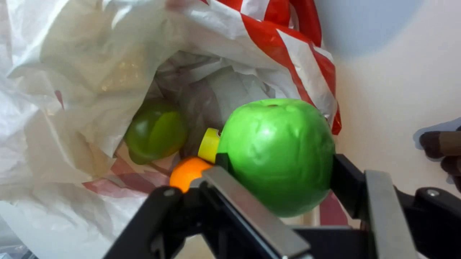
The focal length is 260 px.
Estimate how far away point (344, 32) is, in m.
0.26
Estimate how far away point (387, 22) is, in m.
0.26
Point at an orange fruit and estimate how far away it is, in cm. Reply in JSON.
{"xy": [186, 173], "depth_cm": 29.2}
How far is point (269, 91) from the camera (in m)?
0.27
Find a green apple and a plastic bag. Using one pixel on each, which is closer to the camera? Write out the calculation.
Green apple: pixel (156, 136), depth: about 26.0 cm
Plastic bag: pixel (232, 52), depth: about 22.4 cm
Comparison: 22.4 < 26.0
Closer to the camera: plastic bag
